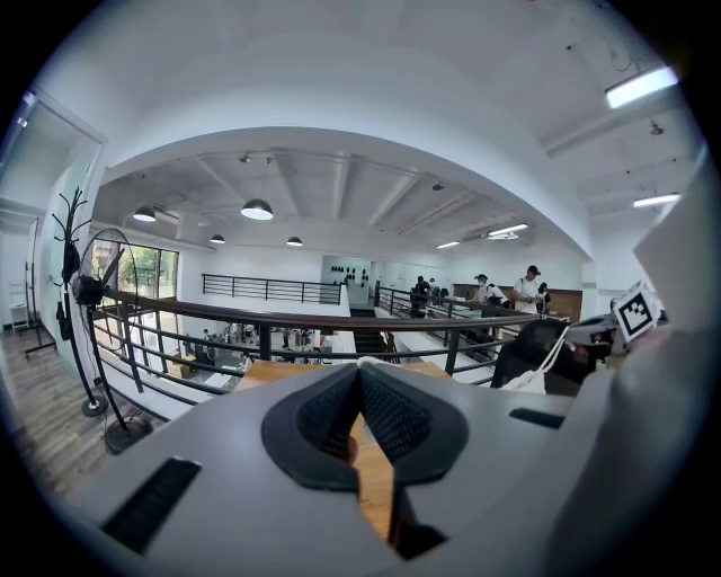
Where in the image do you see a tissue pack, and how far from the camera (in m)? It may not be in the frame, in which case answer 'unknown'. unknown
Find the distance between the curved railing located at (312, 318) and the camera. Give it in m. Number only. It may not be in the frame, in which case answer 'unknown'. 0.92
